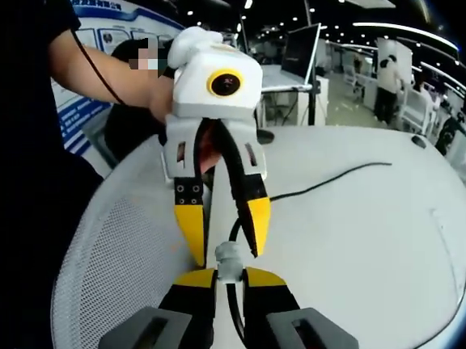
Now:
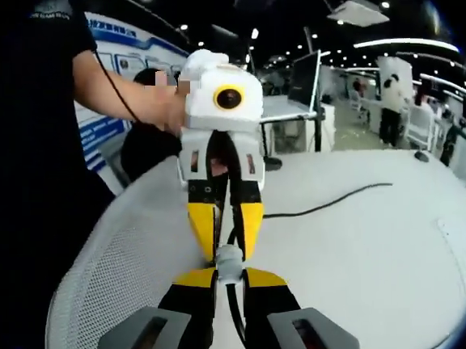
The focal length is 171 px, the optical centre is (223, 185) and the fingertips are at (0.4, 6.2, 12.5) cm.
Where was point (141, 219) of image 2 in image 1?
[131, 202]
